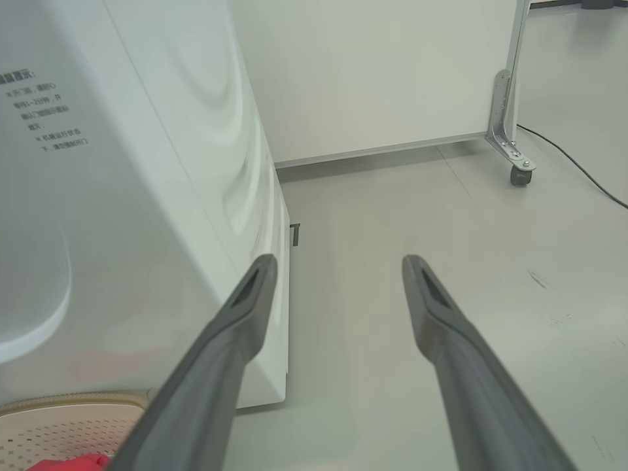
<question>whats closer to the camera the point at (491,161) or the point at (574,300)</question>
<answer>The point at (574,300)</answer>
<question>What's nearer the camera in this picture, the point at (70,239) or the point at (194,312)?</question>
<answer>The point at (70,239)</answer>
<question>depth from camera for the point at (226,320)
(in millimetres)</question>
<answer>79 mm</answer>
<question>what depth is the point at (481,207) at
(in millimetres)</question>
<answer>698 mm</answer>
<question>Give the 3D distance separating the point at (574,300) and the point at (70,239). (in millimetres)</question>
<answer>652 mm</answer>
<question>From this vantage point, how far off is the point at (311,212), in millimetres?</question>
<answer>783 mm</answer>
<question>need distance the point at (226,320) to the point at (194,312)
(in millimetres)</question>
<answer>229 mm</answer>
